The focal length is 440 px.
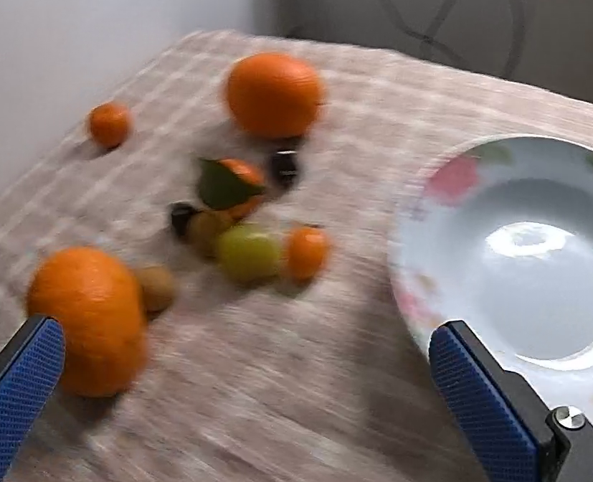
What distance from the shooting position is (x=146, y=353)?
8.07 inches

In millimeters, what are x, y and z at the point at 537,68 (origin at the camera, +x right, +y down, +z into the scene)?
(368, -243, 553)

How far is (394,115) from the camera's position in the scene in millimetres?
315

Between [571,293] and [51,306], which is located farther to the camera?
[571,293]

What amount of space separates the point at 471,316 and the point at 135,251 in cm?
20.0

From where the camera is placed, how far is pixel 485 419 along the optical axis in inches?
3.25

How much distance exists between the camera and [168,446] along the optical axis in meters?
0.18

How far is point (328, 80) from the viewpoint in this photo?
35.9cm

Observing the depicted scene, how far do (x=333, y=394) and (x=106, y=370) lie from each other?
101mm

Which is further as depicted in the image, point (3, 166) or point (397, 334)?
point (3, 166)

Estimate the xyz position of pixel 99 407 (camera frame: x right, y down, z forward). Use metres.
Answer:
(-0.098, 0.089, 0.200)

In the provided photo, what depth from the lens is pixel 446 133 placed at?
0.30 m

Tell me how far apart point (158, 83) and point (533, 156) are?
1.140 ft

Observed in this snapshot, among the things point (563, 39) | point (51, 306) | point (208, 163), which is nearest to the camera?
point (51, 306)

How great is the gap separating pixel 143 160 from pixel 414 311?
24.6 cm

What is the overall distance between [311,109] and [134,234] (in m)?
0.15

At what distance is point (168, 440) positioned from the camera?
18.7 cm

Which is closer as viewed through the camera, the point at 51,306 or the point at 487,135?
the point at 51,306

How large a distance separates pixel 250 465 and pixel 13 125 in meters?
0.36

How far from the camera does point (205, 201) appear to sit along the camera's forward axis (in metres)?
0.25

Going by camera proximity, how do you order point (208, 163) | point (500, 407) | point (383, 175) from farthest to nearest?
point (383, 175) → point (208, 163) → point (500, 407)

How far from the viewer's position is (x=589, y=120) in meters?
0.28

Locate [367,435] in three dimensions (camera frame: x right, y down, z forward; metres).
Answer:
(0.032, 0.084, 0.177)
